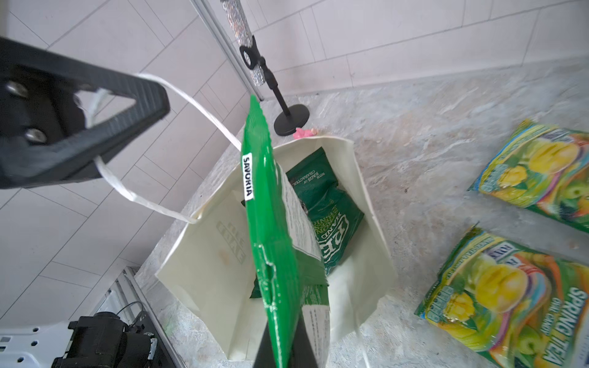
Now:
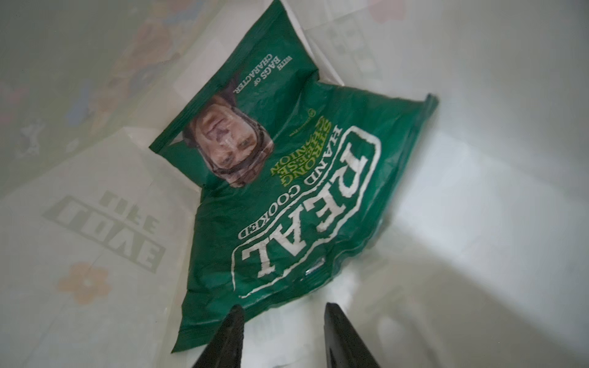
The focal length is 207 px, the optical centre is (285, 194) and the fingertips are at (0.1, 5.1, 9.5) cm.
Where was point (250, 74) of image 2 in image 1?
[302, 177]
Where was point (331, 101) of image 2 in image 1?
[340, 197]
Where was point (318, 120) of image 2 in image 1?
[333, 206]
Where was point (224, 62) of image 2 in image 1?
[291, 168]
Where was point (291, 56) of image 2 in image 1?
[324, 173]
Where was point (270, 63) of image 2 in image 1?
[313, 174]
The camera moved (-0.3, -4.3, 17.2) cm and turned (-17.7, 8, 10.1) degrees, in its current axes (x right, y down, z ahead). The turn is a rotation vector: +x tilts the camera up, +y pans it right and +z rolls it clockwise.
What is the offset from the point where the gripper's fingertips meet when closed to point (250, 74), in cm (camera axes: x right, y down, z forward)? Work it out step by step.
Match in image 1: (302, 177)
Lens distortion: small, but non-square pixels can throw off triangulation
Depth by eye ≈ 18.5 cm
Right of the camera ≈ -3.1 cm
Down from the camera ≈ -10.0 cm
From the fingertips = (right, down, depth) − fingertips = (-3.1, -10.0, 18.5) − (0.1, 5.1, 9.5) = (-3.2, -15.1, 9.0) cm
Between the fingers? no
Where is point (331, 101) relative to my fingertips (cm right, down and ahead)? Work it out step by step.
Match in image 1: (340, 197)
Lens distortion: small
Corrected for the turn = (340, 197) rotated by (17.7, -8, -10.1) degrees = (306, 125)
Shift in x = 306 − 331 = -25 px
Pixels from centre = 306 − 285 = 21 px
Depth = (focal length × move right − pixels from centre × move ahead) / shift = (207 × (-0.3) − 21 × 17.2) / (-25) = (-62.1 − 361.2) / (-25) = -423.3 / (-25) = 16.9 cm
Right of the camera ≈ 3.8 cm
Down from the camera ≈ -7.1 cm
From the fingertips = (right, down, depth) − fingertips = (3.8, -7.1, 16.9) − (0.1, 5.1, 9.5) = (3.7, -12.2, 7.4) cm
Between the fingers? no
